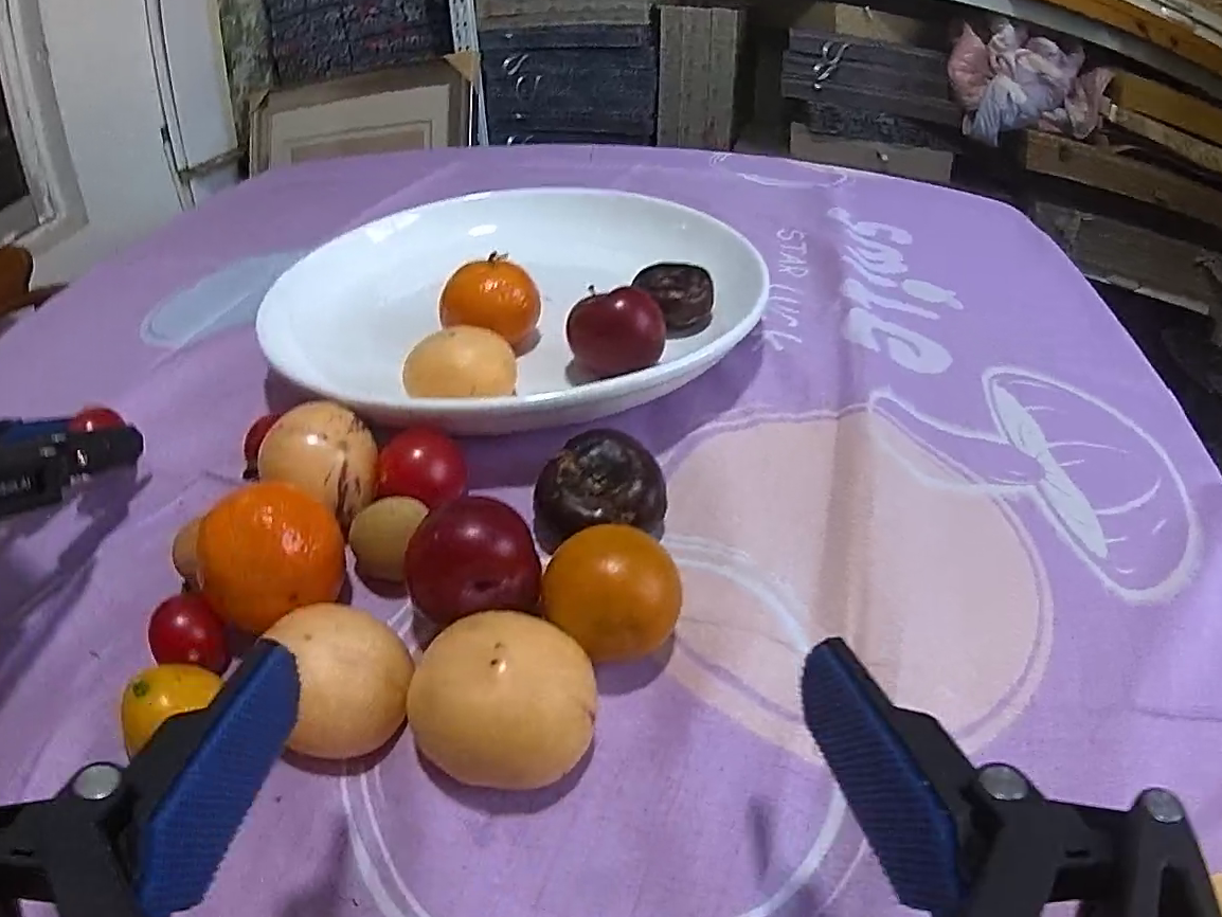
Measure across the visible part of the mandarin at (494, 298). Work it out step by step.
Real span ≈ 4.5 cm
Edges: (446, 282), (540, 314)
Span in the image = √((540 − 446)² + (314 − 282)²) = 99 px
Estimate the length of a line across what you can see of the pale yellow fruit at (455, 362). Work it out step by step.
Real span ≈ 4.5 cm
Edges: (405, 362), (517, 362)
Span in the image = 517 − 405 = 112 px
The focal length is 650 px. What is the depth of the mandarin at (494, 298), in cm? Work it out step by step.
Depth = focal length × real span / span in the image = 650 × 4.5 / 99 = 29.5 cm
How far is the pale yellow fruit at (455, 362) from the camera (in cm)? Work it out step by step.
Depth = focal length × real span / span in the image = 650 × 4.5 / 112 = 26.1 cm
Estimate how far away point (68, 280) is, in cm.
113.2
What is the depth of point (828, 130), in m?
1.091
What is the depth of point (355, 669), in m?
0.154
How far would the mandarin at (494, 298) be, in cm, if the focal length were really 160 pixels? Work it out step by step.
Depth = focal length × real span / span in the image = 160 × 4.5 / 99 = 7.3 cm
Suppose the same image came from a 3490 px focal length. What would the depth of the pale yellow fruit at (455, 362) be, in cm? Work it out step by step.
Depth = focal length × real span / span in the image = 3490 × 4.5 / 112 = 140.2 cm
